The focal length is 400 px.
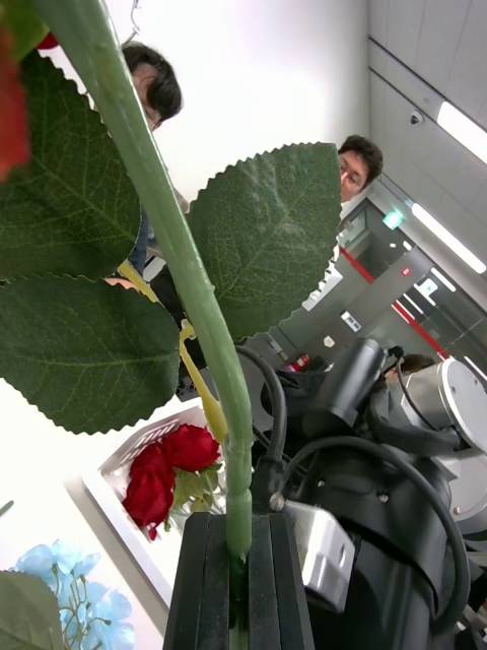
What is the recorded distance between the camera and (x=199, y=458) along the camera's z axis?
0.661 m

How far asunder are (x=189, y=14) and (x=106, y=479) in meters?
2.432

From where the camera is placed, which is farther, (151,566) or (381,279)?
(381,279)

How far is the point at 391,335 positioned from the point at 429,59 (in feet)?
11.013

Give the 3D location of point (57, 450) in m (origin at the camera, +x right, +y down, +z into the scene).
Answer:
(-0.270, 0.185, 0.582)

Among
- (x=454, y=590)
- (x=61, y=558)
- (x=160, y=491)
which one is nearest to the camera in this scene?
(x=454, y=590)

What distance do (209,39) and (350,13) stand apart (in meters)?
1.313

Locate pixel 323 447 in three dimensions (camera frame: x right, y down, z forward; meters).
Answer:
(0.050, 0.075, 0.244)

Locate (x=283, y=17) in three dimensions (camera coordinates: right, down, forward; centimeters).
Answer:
(27.1, -197.3, 252.4)

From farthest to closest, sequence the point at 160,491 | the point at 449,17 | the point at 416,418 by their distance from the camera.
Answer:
the point at 449,17, the point at 160,491, the point at 416,418

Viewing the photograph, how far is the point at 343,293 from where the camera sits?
18.287 ft

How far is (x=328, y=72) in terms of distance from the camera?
3193 mm

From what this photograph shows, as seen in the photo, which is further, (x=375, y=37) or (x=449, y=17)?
(x=375, y=37)

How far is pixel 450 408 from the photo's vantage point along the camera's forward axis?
239mm

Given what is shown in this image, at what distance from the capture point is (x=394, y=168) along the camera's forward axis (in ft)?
15.075

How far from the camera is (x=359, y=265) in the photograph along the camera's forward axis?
5.544 m

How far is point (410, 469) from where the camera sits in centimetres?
20.4

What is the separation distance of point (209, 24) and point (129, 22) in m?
0.552

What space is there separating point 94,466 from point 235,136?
2978mm

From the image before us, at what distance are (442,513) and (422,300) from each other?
5.648 metres

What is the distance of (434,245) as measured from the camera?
5.280m

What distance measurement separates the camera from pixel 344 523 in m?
0.193
